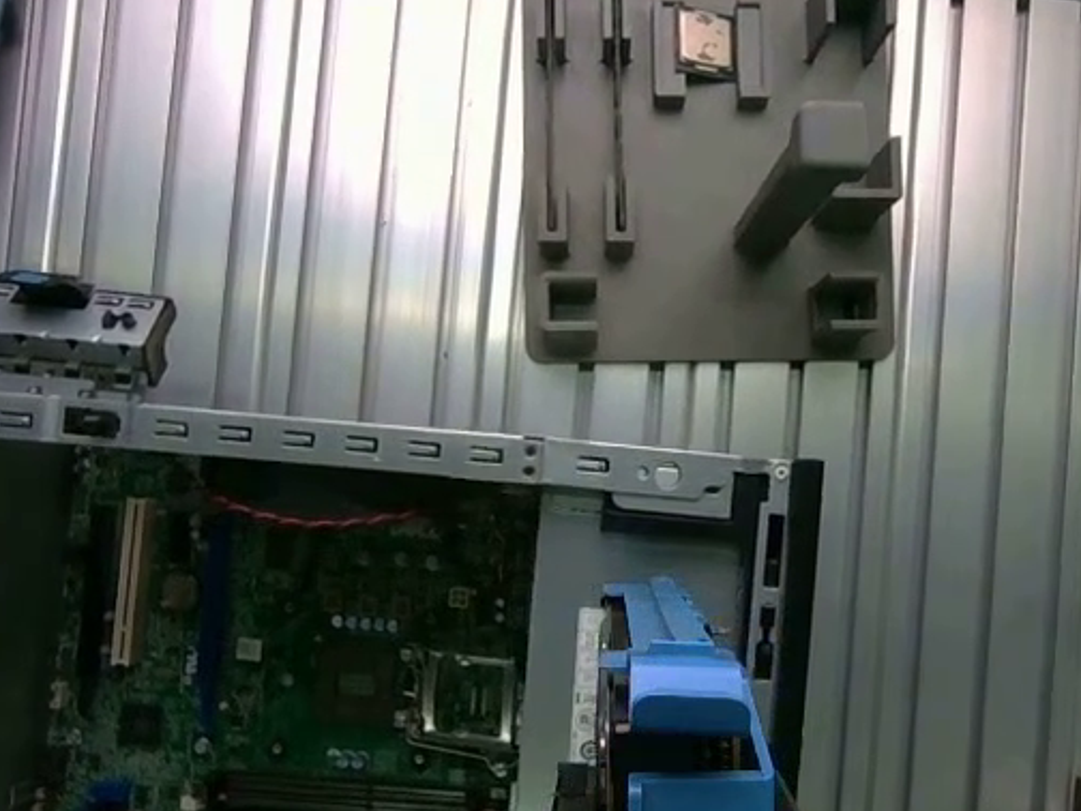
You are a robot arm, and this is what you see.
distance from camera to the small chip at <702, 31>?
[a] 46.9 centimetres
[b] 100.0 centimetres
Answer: a
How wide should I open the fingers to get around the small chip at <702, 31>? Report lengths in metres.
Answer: 0.031 metres
